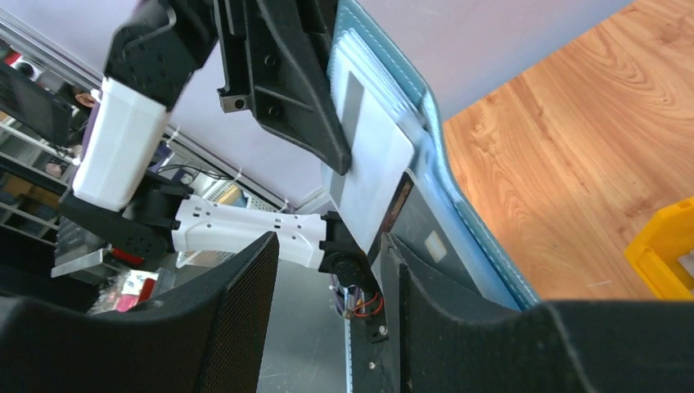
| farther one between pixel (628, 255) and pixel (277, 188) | Pixel (277, 188) |
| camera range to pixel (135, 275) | 3511 mm |
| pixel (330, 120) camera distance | 169 mm |
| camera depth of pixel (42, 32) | 585 mm |
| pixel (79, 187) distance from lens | 383 mm |
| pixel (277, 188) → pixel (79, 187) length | 496 mm |
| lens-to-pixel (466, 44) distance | 608 mm |
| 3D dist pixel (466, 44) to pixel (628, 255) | 422 mm |
